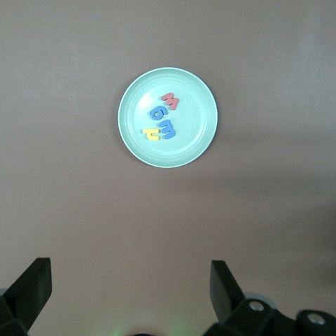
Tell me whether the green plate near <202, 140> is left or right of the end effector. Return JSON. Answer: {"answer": "right"}
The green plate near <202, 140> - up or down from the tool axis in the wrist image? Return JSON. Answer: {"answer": "up"}
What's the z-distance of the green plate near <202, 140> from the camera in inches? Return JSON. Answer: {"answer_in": 22.1}
